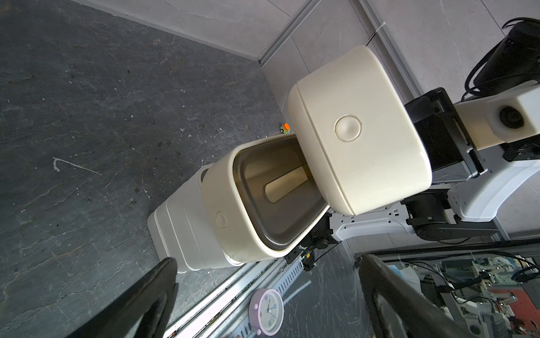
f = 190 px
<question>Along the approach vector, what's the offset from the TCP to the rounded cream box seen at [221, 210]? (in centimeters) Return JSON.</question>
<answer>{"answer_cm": 8.7}</answer>
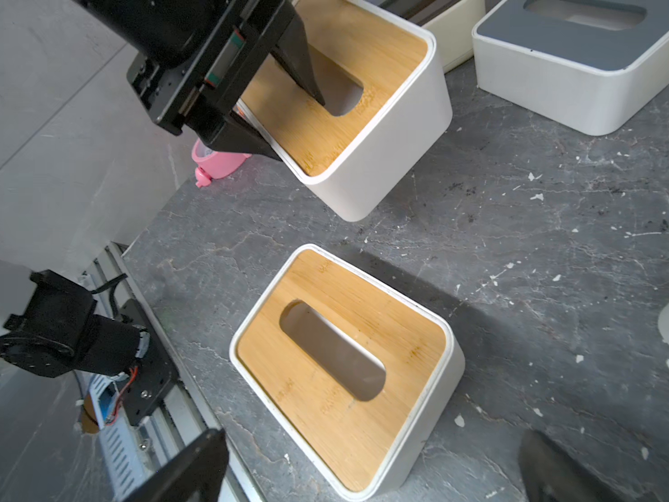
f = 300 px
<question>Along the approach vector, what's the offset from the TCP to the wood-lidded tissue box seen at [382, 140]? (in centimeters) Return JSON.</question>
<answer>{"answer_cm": 16.0}</answer>
